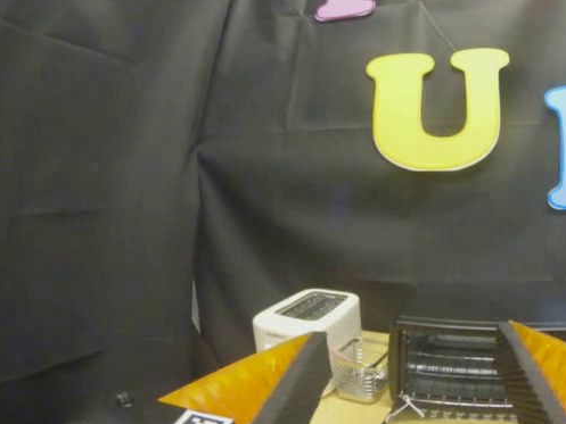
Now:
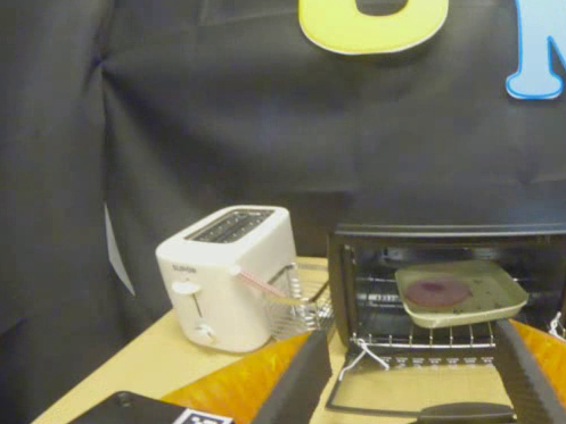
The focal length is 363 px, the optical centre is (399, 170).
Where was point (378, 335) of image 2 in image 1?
[420, 394]
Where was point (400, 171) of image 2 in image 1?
[454, 268]
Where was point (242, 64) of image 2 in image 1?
[324, 168]
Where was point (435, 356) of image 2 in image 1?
[462, 417]
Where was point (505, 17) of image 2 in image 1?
[549, 135]
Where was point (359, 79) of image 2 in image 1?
[423, 187]
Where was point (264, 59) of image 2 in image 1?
[343, 166]
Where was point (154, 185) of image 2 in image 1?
[243, 267]
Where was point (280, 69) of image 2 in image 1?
[356, 176]
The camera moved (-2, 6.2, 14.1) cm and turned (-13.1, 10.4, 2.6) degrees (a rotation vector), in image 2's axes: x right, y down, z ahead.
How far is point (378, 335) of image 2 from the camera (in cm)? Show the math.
In image 1: (420, 394)
Lens distortion: too large to triangulate
Depth: about 42.9 cm
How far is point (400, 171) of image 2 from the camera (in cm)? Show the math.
In image 1: (454, 268)
Lens distortion: too large to triangulate
Depth: about 71.0 cm
